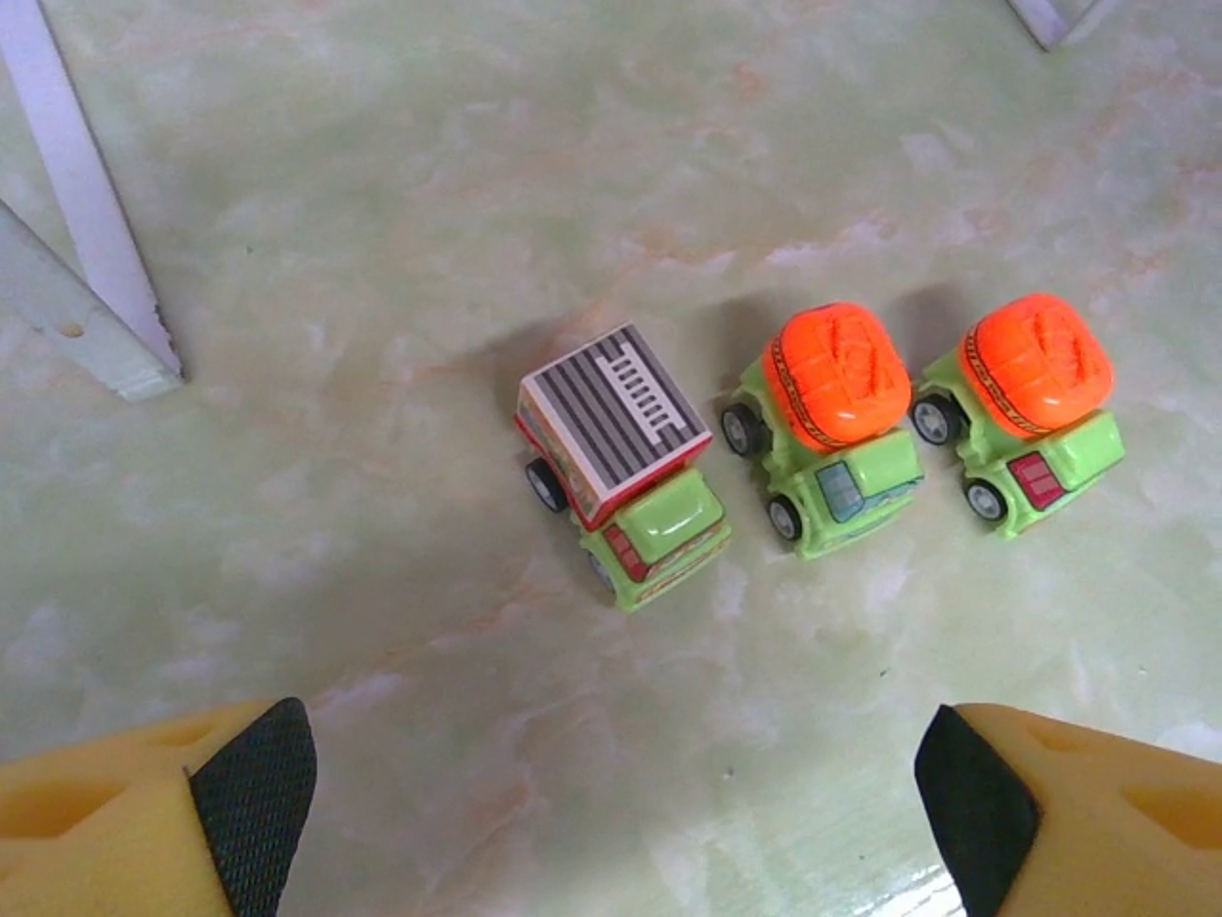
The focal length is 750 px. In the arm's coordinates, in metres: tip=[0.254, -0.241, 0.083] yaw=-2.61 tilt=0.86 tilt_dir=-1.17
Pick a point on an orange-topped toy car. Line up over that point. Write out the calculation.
Orange-topped toy car: at (1016, 396)
Where the gripper would land: (569, 705)
Offset right in the image ≈ 0.091 m
Offset up in the image ≈ 0.065 m
Image right, in the arm's axes = (cos(yaw), sin(yaw)) = (cos(-2.61), sin(-2.61)) = (-0.862, -0.507)
Image up, in the arm's axes = (-sin(yaw), cos(yaw)) = (0.507, -0.862)
Move = offset right × image right + offset up × image up = 0.091 × (-0.862, -0.507) + 0.065 × (0.507, -0.862) = (-0.045, -0.102) m
Goal = tip + move = (0.254, -0.241) + (-0.045, -0.102) = (0.209, -0.343) m
Length of the move = √((-0.045)² + (-0.102)²) = 0.111 m
Already lined up (within 0.02 m)? 0.111 ≥ 0.02, so no
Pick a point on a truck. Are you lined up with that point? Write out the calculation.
Truck: at (608, 425)
Where the gripper would land: (569, 705)
Offset right in the image ≈ 0.002 m
Offset up in the image ≈ 0.049 m
Image right, in the arm's axes = (cos(yaw), sin(yaw)) = (cos(-2.61), sin(-2.61)) = (-0.862, -0.507)
Image up, in the arm's axes = (-sin(yaw), cos(yaw)) = (0.507, -0.862)
Move = offset right × image right + offset up × image up = 0.002 × (-0.862, -0.507) + 0.049 × (0.507, -0.862) = (0.023, -0.043) m
Goal = tip + move = (0.254, -0.241) + (0.023, -0.043) = (0.277, -0.284) m
Length of the move = √(0.023² + (-0.043)²) = 0.049 m
Lined up (within 0.02 m)? 0.049 ≥ 0.02, so no
